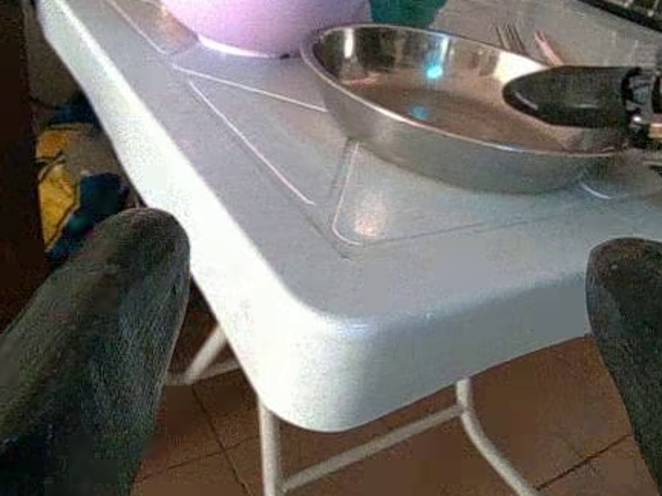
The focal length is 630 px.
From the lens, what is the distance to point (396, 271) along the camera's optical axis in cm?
20.5

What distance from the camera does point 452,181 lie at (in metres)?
0.264

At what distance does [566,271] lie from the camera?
0.222 metres

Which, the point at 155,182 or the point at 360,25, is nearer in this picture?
the point at 155,182

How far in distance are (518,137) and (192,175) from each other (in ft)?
0.540

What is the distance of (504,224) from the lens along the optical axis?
245 millimetres

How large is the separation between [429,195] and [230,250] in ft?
0.285

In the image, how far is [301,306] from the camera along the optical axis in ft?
0.615

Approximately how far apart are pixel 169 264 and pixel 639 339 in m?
0.067

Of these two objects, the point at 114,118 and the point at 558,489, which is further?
the point at 558,489

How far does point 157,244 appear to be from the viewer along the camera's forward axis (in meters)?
0.090

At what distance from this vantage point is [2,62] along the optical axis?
1.548 ft

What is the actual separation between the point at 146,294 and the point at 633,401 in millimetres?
68

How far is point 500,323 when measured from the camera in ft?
0.697

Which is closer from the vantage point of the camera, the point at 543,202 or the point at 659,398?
the point at 659,398

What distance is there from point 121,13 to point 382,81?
0.600 feet

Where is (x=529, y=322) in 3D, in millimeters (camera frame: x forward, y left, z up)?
(223, -71, -27)

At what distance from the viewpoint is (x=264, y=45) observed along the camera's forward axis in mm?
344

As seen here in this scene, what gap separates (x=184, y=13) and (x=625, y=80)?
9.14 inches

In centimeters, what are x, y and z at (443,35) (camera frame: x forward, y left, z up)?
(35.2, -6.6, 12.3)

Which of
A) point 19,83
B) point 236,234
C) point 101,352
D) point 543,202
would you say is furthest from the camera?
point 19,83

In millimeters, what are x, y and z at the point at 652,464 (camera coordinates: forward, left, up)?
(83, -43, -29)

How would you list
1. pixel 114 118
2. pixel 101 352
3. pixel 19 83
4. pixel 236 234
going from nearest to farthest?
1. pixel 101 352
2. pixel 236 234
3. pixel 114 118
4. pixel 19 83
